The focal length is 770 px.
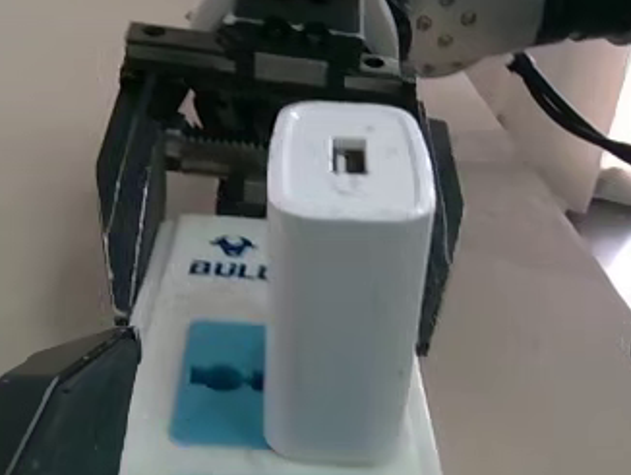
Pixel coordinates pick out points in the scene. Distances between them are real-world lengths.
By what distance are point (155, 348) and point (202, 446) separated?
2.9 cm

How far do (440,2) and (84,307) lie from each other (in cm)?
16.6

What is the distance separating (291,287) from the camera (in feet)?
0.388

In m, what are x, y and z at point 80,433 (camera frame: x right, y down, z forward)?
(-0.025, 0.021, 0.079)

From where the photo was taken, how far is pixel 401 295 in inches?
4.66

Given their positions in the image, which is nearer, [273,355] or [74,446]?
[74,446]

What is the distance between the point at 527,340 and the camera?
21.8 cm

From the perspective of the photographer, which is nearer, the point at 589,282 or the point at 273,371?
the point at 273,371

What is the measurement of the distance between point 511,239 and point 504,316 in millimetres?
48

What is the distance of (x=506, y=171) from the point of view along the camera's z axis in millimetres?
318

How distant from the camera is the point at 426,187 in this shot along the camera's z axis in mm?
119

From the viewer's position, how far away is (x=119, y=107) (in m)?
0.205

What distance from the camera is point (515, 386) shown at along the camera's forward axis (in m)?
0.199

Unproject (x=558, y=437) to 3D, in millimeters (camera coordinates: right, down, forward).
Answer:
(59, 49, 183)

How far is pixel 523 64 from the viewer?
33.1 centimetres

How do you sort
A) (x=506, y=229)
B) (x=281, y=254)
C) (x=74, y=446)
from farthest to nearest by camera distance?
(x=506, y=229) → (x=281, y=254) → (x=74, y=446)

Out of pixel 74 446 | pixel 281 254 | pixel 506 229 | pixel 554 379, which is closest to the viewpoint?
pixel 74 446

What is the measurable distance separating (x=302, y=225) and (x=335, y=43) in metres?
0.105

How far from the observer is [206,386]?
14.3cm

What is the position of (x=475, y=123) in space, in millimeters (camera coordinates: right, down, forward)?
(75, -53, 364)

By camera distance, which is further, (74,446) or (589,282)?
(589,282)
